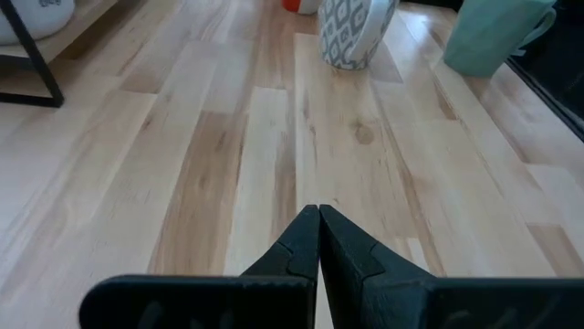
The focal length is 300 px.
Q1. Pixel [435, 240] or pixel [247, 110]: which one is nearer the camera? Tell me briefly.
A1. Between pixel [435, 240] and pixel [247, 110], the lens is nearest to pixel [435, 240].

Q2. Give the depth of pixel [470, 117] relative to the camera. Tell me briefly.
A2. Pixel [470, 117] is at a depth of 12.8 inches.

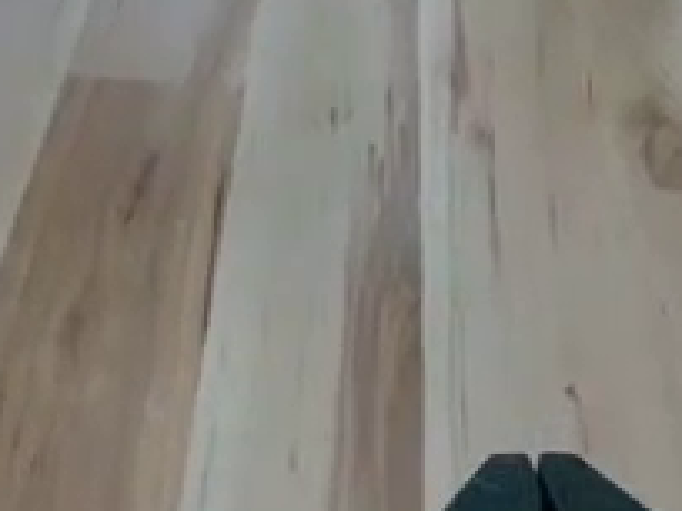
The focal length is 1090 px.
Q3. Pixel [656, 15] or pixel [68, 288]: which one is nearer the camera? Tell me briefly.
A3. Between pixel [656, 15] and pixel [68, 288], the lens is nearest to pixel [68, 288].

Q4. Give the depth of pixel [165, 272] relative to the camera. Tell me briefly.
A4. Pixel [165, 272] is at a depth of 9.2 inches.

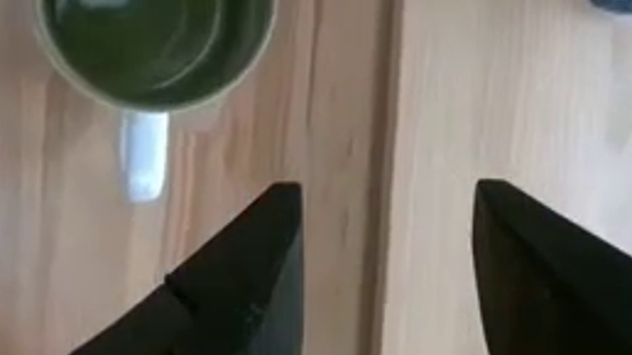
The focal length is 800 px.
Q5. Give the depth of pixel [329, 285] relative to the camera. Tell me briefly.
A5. Pixel [329, 285] is at a depth of 17.3 inches.

